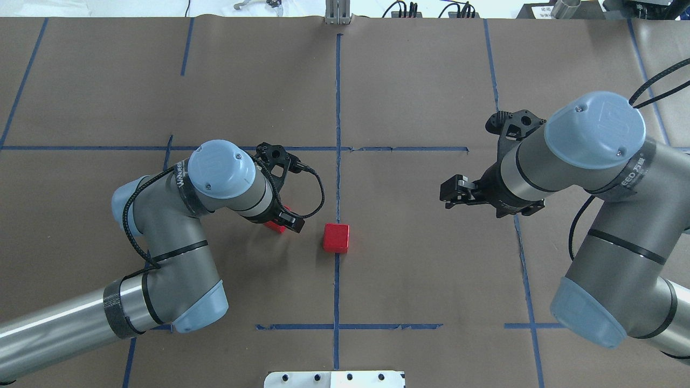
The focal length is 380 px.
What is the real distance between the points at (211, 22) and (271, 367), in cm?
88.2
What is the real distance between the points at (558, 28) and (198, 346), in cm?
118.4
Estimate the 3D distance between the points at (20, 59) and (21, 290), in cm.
61.4
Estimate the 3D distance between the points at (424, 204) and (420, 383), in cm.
36.5
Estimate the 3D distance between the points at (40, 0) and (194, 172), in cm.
117.7
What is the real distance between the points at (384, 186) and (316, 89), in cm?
31.4
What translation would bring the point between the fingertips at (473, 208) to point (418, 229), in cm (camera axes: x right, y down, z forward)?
-6.6, 5.2, 16.3
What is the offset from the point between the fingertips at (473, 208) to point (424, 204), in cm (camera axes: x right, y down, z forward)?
-4.7, -0.1, 18.8
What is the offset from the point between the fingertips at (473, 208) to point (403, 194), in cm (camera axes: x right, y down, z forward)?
-9.3, -2.4, 19.4
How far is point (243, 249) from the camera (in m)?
0.812
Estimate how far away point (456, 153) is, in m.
0.898
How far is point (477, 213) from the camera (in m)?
0.846
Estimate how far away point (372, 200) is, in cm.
85.3
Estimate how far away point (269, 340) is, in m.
0.745
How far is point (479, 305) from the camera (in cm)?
77.4
